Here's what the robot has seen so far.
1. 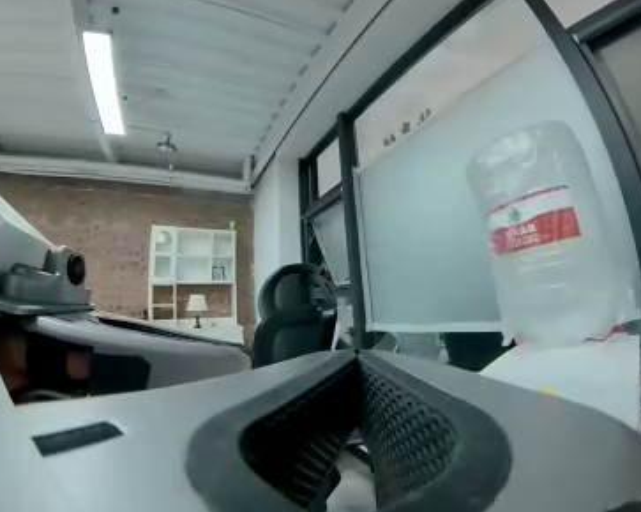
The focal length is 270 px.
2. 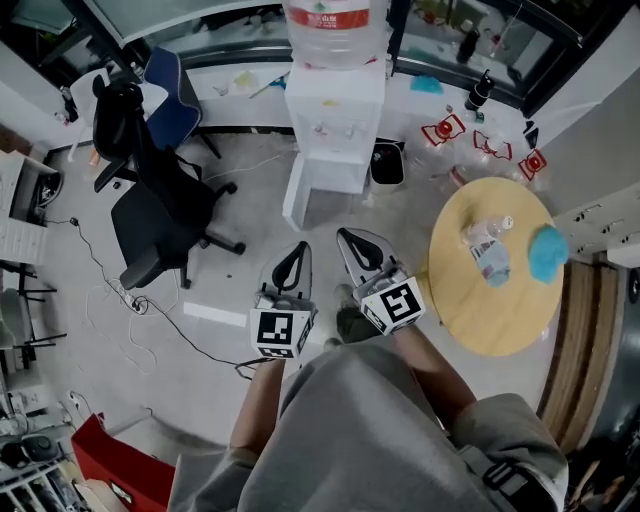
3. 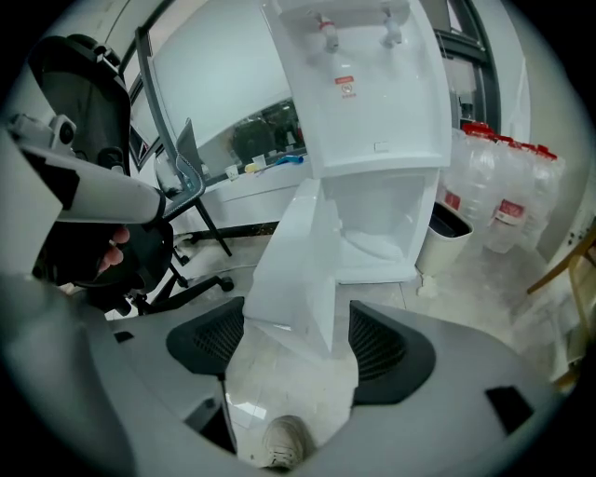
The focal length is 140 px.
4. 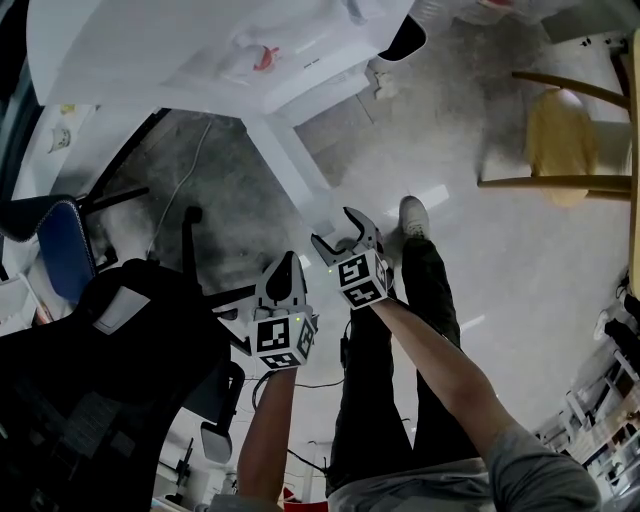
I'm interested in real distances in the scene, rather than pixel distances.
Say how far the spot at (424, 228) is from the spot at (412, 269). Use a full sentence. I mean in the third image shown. A string stretched from the spot at (424, 228) to the spot at (412, 269) would measure 0.16 metres.
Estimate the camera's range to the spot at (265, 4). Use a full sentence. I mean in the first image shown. The camera sees the spot at (265, 4) at a depth of 1.34 metres.
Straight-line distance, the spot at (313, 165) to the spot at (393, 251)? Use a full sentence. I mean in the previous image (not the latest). The spot at (313, 165) and the spot at (393, 251) are 0.38 metres apart.
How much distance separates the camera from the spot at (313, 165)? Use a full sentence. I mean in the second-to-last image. From the lens, the spot at (313, 165) is about 0.26 metres away.
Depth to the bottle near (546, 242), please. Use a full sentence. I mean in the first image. The camera is separated from the bottle near (546, 242) by 0.37 metres.
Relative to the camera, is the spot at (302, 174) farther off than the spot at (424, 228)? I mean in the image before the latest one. Yes.
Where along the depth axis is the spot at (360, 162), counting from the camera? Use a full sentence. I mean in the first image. The z-distance from the camera to the spot at (360, 162) is 2.09 metres.
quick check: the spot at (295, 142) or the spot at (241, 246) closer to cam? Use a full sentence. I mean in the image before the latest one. Between the spot at (295, 142) and the spot at (241, 246), the lens is nearest to the spot at (241, 246).
